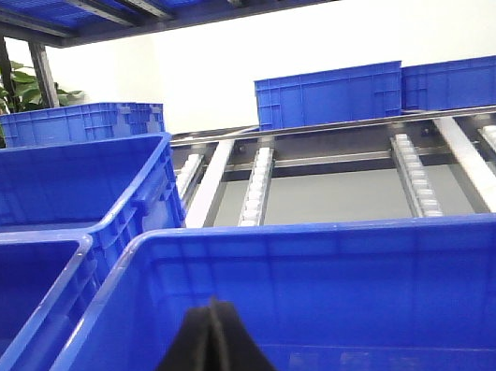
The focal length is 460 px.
Question: The box near 326,271 - right of the hand or not? Yes or no?
Answer: yes

Question: Looking down the gripper's axis, how far ahead of the tips is the box near 326,271, in millimeters? Reply in plain English.
Answer: I'd say 324 mm.

